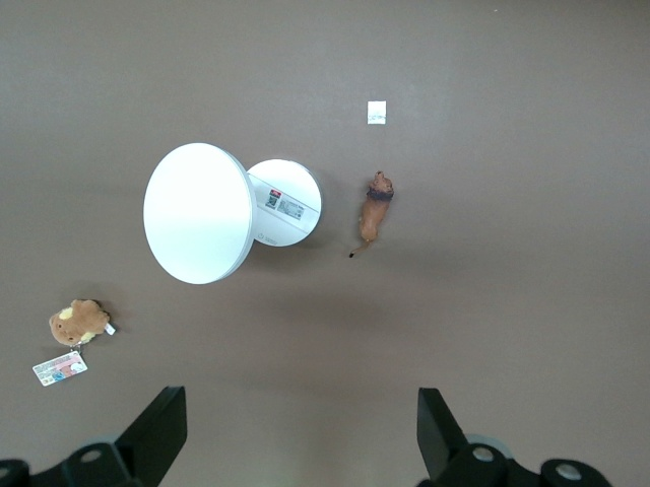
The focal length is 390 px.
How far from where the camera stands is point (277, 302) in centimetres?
59.6

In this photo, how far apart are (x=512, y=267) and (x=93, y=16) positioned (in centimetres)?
67.3

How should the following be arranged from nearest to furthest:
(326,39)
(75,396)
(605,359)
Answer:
1. (326,39)
2. (605,359)
3. (75,396)

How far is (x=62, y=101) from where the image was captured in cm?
54.8

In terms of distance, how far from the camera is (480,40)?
506 mm

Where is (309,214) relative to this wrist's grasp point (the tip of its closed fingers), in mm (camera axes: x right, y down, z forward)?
(-16, -108, 375)

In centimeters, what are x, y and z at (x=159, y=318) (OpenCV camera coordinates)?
(-26.2, 10.9, 60.9)

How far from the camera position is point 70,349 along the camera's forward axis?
624mm

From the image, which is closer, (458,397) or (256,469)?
(458,397)

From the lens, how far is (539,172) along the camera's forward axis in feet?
1.762

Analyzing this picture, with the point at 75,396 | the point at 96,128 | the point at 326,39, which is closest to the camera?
the point at 326,39

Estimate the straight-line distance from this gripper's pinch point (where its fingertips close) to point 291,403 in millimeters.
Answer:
504

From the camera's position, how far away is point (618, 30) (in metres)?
0.496

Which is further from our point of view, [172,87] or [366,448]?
[366,448]

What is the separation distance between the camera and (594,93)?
512mm

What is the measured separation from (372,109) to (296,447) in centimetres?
54.3

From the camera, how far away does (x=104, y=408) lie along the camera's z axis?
64.9cm

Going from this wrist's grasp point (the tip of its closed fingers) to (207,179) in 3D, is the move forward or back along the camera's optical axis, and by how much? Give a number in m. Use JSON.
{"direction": "forward", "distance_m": 0.155}

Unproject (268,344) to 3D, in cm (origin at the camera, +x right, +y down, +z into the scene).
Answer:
(-9.2, 15.0, 61.0)

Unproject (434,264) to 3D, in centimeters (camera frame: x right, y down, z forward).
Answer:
(15.4, 2.4, 57.2)

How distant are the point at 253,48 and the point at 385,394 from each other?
0.541m

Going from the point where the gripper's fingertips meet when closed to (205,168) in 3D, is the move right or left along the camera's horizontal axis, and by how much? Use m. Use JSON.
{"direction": "left", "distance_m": 0.089}

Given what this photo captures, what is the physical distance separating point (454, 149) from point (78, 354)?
0.653 meters

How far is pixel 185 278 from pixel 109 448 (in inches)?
9.34

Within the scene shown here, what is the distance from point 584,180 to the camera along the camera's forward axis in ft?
1.758

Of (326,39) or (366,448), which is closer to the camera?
(326,39)

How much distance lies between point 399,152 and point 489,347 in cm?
32.2
